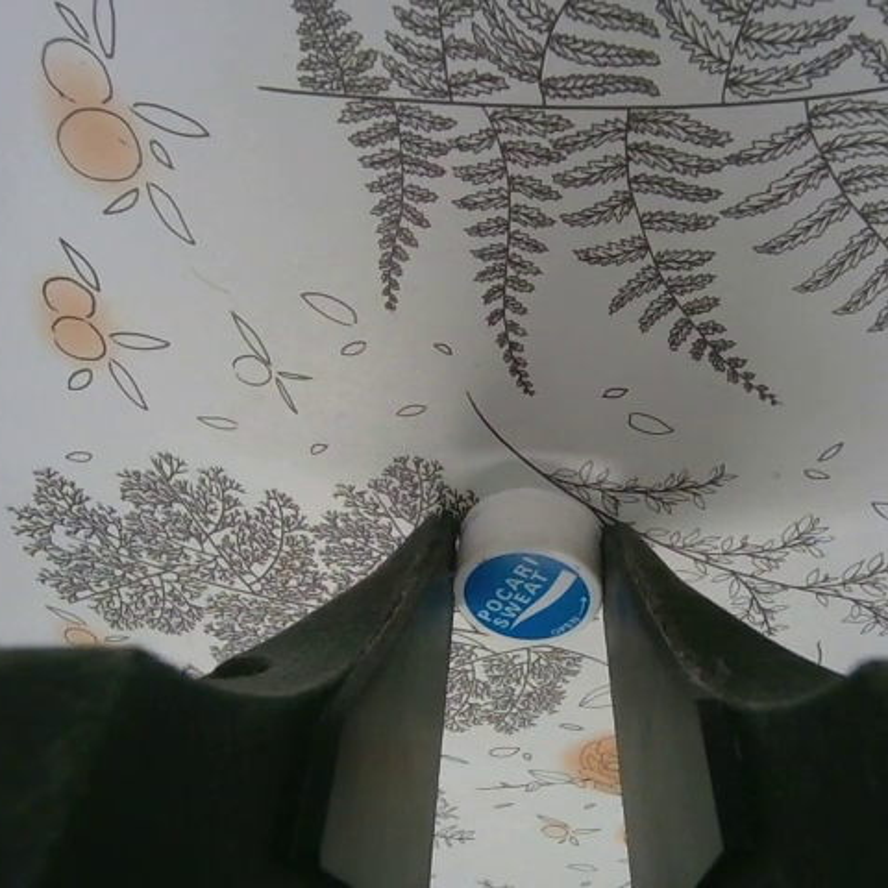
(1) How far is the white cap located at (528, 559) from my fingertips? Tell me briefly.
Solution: About 1.3 centimetres straight-line.
